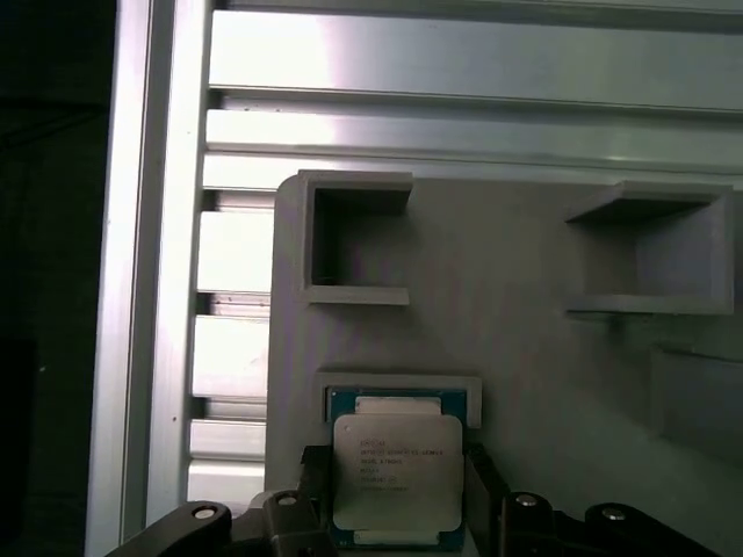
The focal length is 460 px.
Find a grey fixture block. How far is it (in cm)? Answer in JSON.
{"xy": [654, 240], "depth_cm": 15.9}
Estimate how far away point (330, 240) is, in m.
0.17
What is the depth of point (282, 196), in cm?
17.2
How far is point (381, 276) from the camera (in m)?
0.17
